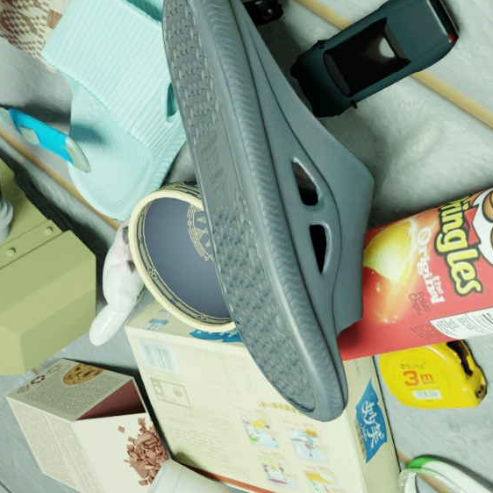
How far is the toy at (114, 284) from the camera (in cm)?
66.5
